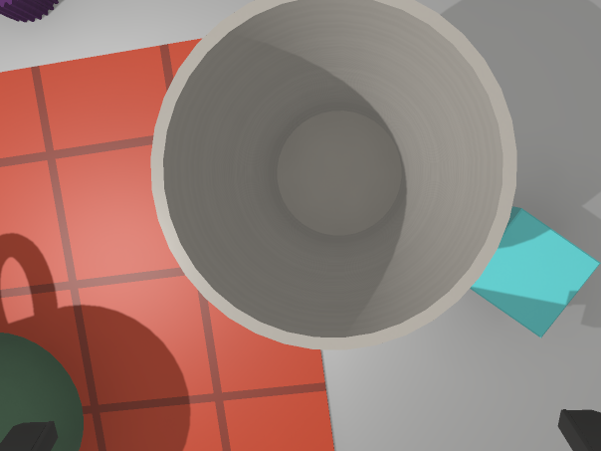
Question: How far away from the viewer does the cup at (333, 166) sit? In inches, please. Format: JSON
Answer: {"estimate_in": 8.9}

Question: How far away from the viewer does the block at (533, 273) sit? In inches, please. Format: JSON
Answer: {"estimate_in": 7.7}

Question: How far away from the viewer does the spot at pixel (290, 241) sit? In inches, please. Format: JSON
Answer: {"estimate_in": 7.8}

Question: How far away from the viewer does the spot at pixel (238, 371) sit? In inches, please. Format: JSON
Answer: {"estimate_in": 9.6}

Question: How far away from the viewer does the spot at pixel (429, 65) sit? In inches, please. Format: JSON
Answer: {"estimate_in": 5.3}

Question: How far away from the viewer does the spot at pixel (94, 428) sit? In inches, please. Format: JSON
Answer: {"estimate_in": 9.9}

